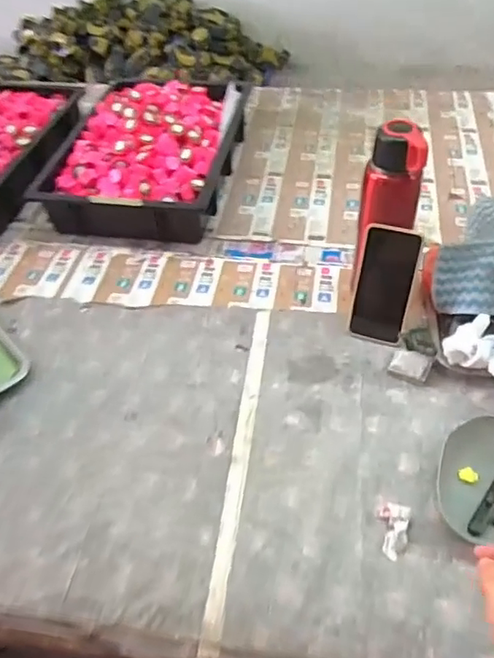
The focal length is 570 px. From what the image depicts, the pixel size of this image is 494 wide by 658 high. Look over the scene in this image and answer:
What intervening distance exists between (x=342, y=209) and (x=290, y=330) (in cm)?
30.5

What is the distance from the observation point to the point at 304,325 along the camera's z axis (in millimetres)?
824

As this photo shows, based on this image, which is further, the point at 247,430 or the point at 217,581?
the point at 247,430

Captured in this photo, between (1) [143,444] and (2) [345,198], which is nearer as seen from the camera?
(1) [143,444]

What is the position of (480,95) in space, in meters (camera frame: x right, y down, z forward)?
(0.511, -0.511, 1.235)

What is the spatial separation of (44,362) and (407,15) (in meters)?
2.219

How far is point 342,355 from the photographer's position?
0.776 metres

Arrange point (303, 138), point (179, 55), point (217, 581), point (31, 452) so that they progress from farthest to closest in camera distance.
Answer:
point (179, 55) > point (303, 138) > point (31, 452) > point (217, 581)

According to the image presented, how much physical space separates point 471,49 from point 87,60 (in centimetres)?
147.1

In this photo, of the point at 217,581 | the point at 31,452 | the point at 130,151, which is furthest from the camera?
the point at 130,151

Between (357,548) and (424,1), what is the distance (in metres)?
2.345

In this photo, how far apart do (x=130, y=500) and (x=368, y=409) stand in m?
0.308

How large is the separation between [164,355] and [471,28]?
2077 millimetres

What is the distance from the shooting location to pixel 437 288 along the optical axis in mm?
767

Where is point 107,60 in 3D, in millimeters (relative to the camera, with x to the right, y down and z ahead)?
(-505, -977, 2045)

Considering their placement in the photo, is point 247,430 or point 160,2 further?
point 160,2

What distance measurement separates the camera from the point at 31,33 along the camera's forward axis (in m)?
2.105

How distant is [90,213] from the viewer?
3.115 ft

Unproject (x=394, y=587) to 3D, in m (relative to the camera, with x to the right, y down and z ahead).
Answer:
(0.147, 0.258, 0.568)

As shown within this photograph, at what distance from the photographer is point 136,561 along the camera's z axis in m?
0.599

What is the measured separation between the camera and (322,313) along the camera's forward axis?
83.8cm

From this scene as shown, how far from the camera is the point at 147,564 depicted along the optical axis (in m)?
0.597

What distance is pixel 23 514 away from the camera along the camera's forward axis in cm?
65.1
